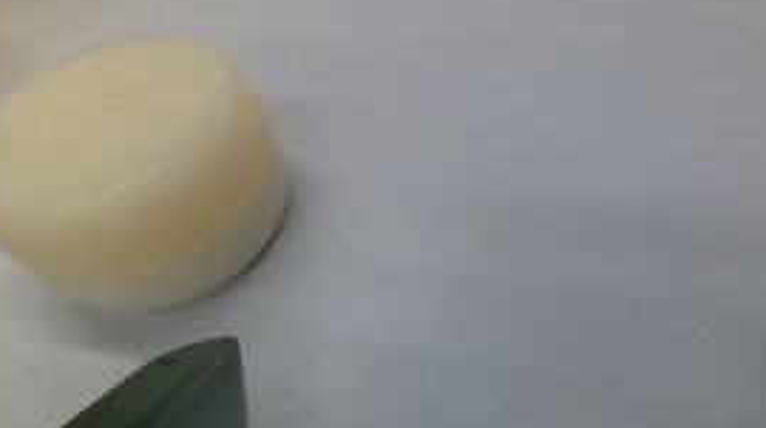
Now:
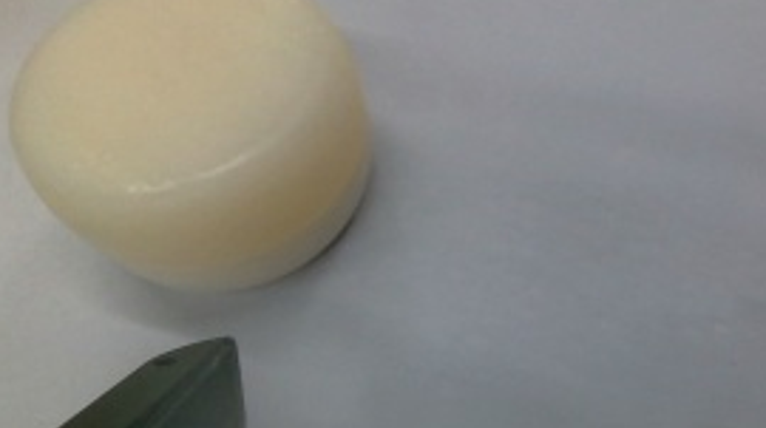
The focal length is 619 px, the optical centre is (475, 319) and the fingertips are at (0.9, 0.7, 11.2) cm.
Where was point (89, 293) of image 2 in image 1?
[33, 326]
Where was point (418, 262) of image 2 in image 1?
[331, 272]
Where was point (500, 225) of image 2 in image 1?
[407, 234]
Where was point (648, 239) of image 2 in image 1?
[546, 235]
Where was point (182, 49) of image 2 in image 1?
[109, 97]
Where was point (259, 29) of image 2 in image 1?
[173, 76]
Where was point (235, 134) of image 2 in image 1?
[148, 153]
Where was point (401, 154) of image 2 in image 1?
[315, 187]
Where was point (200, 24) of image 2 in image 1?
[125, 77]
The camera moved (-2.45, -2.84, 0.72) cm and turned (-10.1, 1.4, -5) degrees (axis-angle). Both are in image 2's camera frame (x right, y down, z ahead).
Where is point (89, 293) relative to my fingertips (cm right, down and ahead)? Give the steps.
Match in image 1: (33, 326)
Lens distortion: small
Corrected for the turn = (33, 326) rotated by (10.1, -1.4, 5) degrees = (7, 174)
Parallax in y = 174 - 293 = -119 px
Pixels from centre = 174 - 319 = -145 px
Depth = (focal length * move down - pixels from centre * move ahead) / parallax = (619 * (-2.84) - (-145) * 0.72) / (-119) = (-1757.96 - (-104.4)) / (-119) = -1653.56 / (-119) = 13.9 cm
Right of the camera = (x - centre x) * depth / focal length = (89 - 475) * 13.9 / 619 = -8.7 cm
Down from the camera = (y - centre y) * depth / focal length = (293 - 319) * 13.9 / 619 = -0.6 cm
Offset = (right, down, depth) - fingertips = (-8.7, -0.6, 13.9) - (0.9, 0.7, 11.2) = (-9.6, -1.3, 2.7) cm
If I closed now, would that point be between the fingertips? no
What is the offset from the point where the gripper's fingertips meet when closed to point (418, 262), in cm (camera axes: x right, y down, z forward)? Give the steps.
Match in image 1: (331, 272)
Lens distortion: small
Corrected for the turn = (331, 272) rotated by (10.1, -1.4, 5) degrees = (320, 145)
Parallax in y = 145 - 262 = -117 px
Pixels from centre = 145 - 319 = -174 px
Depth = (focal length * move down - pixels from centre * move ahead) / parallax = (619 * (-2.84) - (-174) * 0.72) / (-117) = (-1757.96 - (-125.28)) / (-117) = -1632.68 / (-117) = 14.0 cm
Right of the camera = (x - centre x) * depth / focal length = (418 - 475) * 14.0 / 619 = -1.3 cm
Down from the camera = (y - centre y) * depth / focal length = (262 - 319) * 14.0 / 619 = -1.3 cm
Offset = (right, down, depth) - fingertips = (-1.3, -1.3, 14.0) - (0.9, 0.7, 11.2) = (-2.2, -2.0, 2.8) cm
If I closed now, would that point be between the fingertips? no
